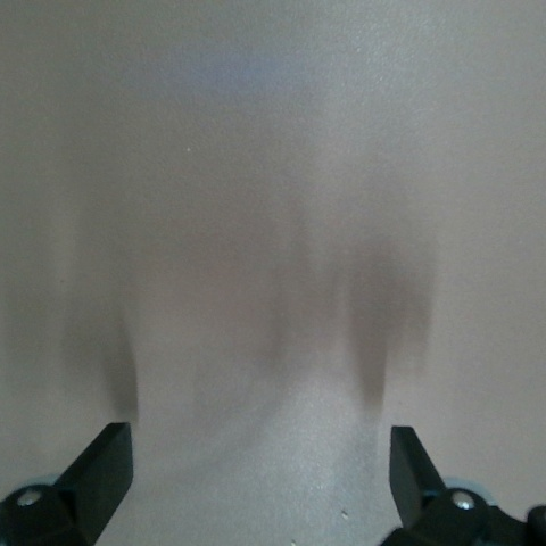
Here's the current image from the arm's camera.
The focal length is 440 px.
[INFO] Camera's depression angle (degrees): 83°
